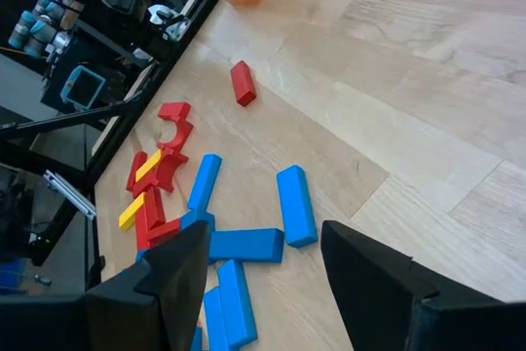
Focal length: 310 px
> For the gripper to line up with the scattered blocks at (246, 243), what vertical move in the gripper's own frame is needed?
11.6cm down.
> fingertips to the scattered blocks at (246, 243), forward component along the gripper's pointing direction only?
Approximately 17.4cm.
